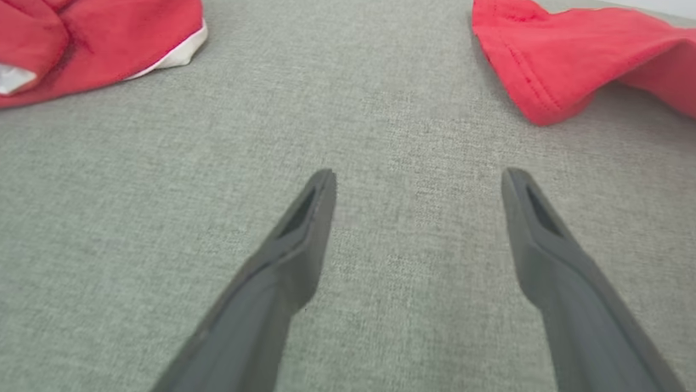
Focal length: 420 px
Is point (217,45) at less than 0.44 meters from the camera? yep
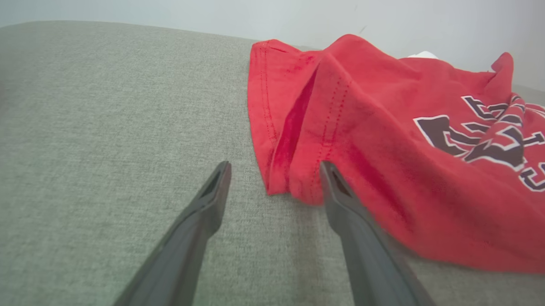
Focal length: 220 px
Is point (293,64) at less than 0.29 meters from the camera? yep
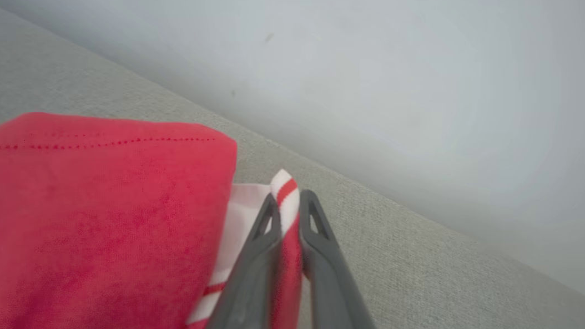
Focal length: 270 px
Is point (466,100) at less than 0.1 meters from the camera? nope
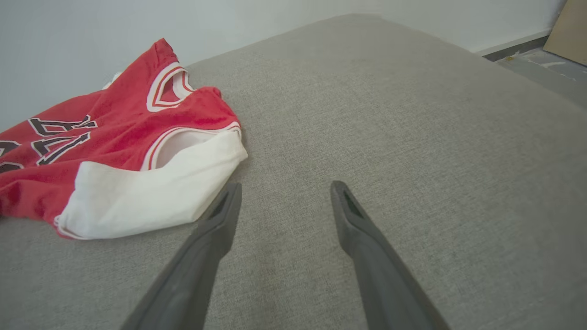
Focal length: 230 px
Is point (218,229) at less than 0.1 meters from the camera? yep
